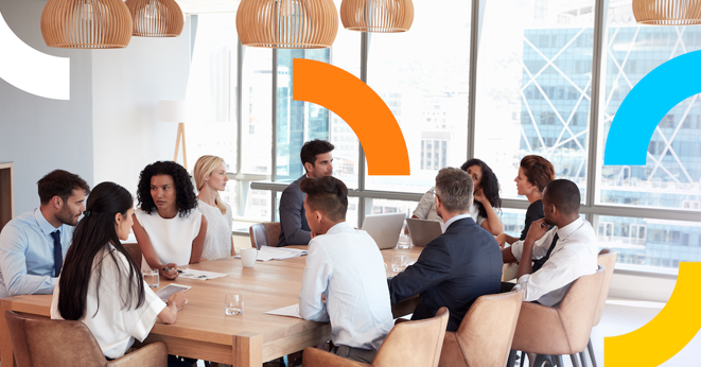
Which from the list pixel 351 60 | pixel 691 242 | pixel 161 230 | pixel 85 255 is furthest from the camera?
pixel 351 60

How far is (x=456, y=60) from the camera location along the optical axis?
7091 millimetres

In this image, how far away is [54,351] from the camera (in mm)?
2506

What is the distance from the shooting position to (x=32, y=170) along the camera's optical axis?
7036 mm

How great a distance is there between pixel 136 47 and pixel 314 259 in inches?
234

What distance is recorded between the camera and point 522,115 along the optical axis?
6.86 meters

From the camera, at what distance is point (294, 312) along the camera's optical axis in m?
2.88

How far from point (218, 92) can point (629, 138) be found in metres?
4.84

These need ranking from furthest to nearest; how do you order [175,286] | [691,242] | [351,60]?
[351,60]
[691,242]
[175,286]

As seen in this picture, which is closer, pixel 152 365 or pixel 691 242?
pixel 152 365

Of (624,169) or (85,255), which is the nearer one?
(85,255)

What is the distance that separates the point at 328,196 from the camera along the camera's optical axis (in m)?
2.94

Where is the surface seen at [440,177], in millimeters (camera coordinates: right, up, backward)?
(450, 29, -3350)

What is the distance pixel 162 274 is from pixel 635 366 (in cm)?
334

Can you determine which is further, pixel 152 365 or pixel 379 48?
pixel 379 48

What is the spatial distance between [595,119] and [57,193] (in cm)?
501

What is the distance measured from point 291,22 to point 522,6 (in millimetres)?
4075

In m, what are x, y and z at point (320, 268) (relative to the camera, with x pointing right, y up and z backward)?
(-0.12, -0.35, -2.76)

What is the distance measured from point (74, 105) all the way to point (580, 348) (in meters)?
5.81

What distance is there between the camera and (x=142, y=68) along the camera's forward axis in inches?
315

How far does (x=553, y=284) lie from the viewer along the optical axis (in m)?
3.53

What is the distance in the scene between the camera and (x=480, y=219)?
5067 mm

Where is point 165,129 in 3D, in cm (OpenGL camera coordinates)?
(-231, 67, -842)
